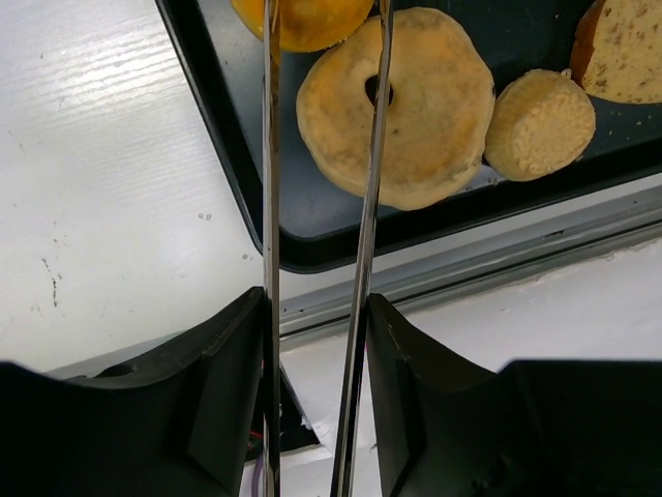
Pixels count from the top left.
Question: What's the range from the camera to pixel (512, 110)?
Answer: 0.238 m

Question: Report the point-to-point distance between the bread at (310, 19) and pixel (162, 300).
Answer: 0.217 m

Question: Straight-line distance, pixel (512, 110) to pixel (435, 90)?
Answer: 0.054 m

